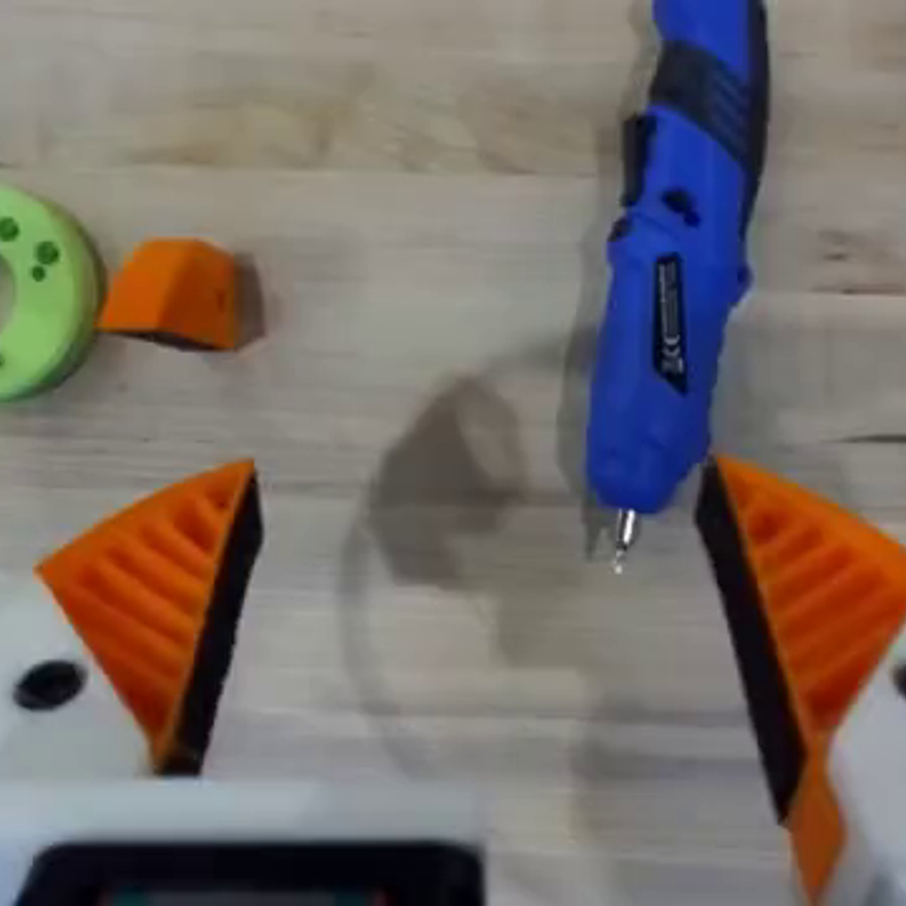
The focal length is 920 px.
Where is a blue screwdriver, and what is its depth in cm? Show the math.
Location: (698, 134)
Endpoints: (613, 276), (745, 292)
Span in the image = sqrt((745 - 613)**2 + (292 - 276)**2) = 133 px
Actual span ~ 5.2 cm
Depth = focal length * actual span / span in the image = 920 * 5.2 / 133 = 36.0 cm
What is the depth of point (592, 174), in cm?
38.2
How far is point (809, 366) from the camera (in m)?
0.379
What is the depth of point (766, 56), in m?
0.353
